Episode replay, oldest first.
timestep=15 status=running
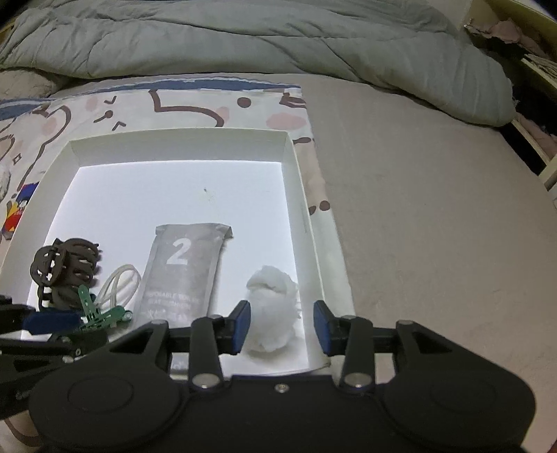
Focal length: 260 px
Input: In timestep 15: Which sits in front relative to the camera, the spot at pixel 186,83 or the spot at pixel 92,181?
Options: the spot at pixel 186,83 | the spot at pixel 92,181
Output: the spot at pixel 92,181
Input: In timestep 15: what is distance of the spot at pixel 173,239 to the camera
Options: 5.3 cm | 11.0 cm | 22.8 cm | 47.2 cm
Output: 22.8 cm
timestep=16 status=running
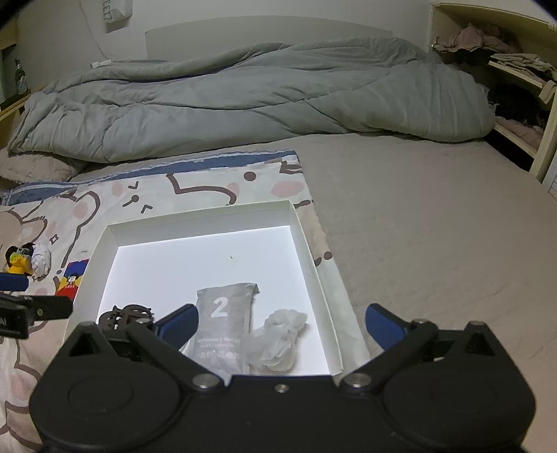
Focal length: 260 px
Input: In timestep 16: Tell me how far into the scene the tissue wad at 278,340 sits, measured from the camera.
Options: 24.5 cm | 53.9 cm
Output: 24.5 cm
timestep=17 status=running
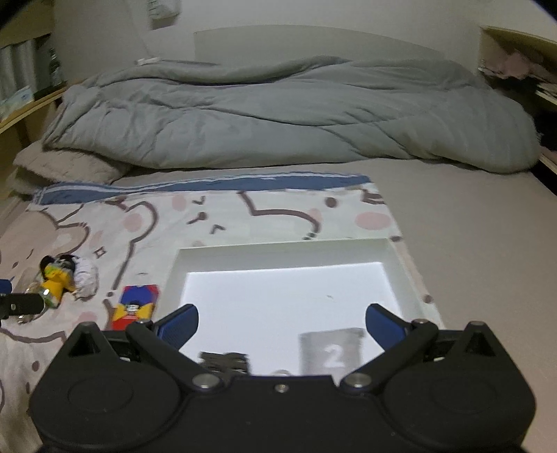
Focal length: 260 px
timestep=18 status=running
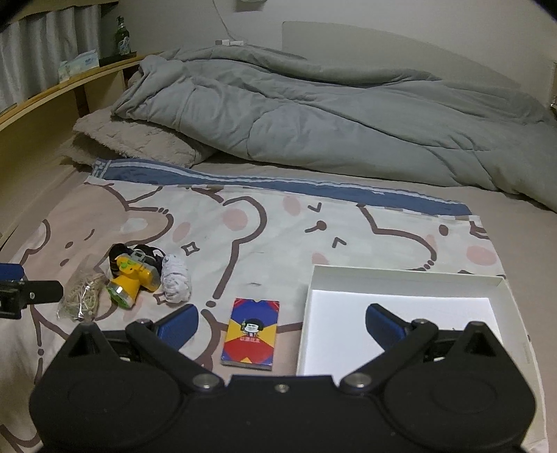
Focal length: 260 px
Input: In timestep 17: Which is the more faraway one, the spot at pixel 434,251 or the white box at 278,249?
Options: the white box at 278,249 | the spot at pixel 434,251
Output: the spot at pixel 434,251
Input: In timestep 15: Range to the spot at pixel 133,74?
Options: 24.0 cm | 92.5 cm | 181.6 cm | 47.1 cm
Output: 47.1 cm
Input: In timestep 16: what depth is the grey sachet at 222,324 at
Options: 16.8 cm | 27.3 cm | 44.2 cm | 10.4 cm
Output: 27.3 cm
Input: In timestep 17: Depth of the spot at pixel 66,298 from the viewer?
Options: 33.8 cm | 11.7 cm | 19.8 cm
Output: 33.8 cm
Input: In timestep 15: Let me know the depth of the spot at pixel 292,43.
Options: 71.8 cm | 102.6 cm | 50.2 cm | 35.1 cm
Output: 50.2 cm
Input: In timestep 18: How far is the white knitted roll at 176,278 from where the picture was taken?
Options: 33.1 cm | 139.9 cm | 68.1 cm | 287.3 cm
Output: 33.1 cm
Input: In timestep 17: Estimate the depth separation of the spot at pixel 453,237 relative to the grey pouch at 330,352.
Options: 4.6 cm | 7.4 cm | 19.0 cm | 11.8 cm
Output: 19.0 cm
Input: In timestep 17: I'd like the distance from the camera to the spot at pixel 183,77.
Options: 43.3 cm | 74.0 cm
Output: 74.0 cm
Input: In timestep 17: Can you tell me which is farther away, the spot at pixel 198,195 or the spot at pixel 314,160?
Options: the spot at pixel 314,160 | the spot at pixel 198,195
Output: the spot at pixel 314,160
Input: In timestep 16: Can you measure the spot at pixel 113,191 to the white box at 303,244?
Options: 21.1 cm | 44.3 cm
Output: 44.3 cm
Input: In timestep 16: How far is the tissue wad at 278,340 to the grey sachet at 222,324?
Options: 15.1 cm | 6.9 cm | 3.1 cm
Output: 6.9 cm
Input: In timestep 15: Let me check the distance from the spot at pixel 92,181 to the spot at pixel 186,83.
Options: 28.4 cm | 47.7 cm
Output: 28.4 cm
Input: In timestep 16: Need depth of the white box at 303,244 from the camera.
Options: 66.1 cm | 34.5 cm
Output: 34.5 cm
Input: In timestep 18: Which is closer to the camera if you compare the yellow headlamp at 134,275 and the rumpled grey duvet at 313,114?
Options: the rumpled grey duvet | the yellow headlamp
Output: the yellow headlamp
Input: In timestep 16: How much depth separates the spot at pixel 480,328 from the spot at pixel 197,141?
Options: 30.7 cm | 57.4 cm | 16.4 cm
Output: 57.4 cm
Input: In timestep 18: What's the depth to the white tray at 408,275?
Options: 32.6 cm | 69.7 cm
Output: 32.6 cm
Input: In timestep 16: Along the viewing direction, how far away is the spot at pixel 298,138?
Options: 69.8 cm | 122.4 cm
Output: 69.8 cm
